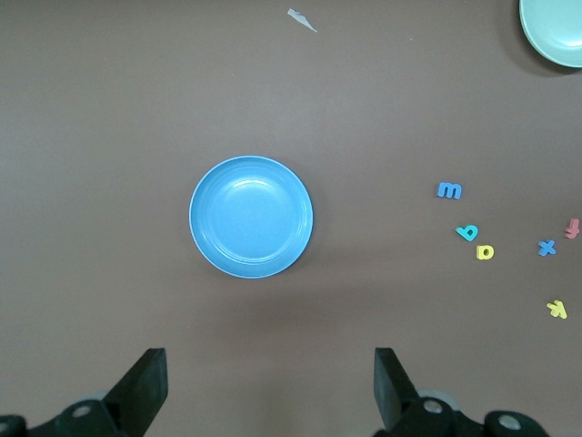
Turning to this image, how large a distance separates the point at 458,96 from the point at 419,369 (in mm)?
468

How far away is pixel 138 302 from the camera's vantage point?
2.008 ft

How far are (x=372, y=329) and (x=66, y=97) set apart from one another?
639 millimetres

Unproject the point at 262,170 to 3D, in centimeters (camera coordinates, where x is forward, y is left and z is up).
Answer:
(57.1, 5.1, 8.4)

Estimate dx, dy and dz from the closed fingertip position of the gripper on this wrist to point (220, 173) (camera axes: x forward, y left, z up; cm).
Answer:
(40.2, 10.7, 14.1)

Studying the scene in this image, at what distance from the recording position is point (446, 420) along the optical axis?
98mm

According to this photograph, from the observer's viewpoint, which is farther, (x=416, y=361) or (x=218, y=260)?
(x=416, y=361)

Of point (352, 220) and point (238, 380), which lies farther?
point (238, 380)

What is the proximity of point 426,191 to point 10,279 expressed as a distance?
0.729 m

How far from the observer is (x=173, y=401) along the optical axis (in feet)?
2.086

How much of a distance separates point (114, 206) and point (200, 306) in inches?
8.81

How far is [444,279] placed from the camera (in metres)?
0.600

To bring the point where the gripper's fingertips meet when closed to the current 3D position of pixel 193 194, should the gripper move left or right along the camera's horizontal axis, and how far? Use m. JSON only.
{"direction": "left", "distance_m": 0.157}

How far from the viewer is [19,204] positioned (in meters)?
0.592

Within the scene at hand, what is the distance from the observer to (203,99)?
1.857ft

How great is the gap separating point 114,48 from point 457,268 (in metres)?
0.669

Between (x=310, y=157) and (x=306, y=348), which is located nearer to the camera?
(x=310, y=157)

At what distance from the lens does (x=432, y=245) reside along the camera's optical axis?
59.3cm

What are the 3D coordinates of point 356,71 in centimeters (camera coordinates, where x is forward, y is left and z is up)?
(55.8, -10.0, 24.0)

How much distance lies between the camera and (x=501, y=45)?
0.550 m

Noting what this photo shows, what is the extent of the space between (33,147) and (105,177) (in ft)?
0.421

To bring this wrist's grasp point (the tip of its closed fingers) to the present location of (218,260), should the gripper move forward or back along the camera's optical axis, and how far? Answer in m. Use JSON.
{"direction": "forward", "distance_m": 0.415}

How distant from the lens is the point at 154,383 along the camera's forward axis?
5.36 inches

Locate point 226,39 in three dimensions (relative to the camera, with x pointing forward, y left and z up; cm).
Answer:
(55.4, 10.6, 28.9)

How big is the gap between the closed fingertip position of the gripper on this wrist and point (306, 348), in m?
0.483
